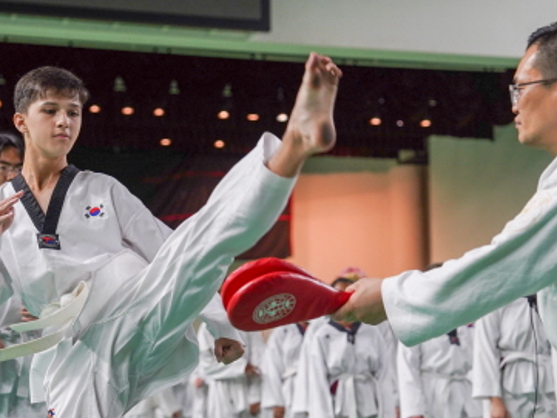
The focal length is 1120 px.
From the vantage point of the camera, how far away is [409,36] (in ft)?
28.7

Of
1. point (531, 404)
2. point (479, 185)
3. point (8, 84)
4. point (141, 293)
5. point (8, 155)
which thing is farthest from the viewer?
point (479, 185)

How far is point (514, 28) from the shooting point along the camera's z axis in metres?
9.00

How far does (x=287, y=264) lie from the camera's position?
2.53 meters

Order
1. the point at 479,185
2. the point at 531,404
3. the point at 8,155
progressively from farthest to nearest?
the point at 479,185 > the point at 531,404 > the point at 8,155

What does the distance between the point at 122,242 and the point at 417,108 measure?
7889mm

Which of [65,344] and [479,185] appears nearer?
[65,344]

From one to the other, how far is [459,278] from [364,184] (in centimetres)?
1388

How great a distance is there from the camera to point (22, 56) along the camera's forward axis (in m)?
10.2

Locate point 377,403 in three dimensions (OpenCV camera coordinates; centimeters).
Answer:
(65, 128, 739)

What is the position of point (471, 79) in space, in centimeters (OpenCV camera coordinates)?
(194, -130, 1133)

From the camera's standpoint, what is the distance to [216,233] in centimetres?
292

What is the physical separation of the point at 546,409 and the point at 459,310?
4081 millimetres

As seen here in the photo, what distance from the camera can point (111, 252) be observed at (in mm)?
3527

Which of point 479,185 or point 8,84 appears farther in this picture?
point 479,185

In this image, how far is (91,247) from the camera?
352 cm

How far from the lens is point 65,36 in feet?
26.6

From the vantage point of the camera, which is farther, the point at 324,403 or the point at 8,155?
the point at 324,403

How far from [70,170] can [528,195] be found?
379 inches

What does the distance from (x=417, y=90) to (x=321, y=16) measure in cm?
285

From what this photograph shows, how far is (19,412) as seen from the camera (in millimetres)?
4179

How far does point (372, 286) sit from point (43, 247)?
1406mm

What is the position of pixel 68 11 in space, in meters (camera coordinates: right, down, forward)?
(-1.44, -1.35, 7.72)
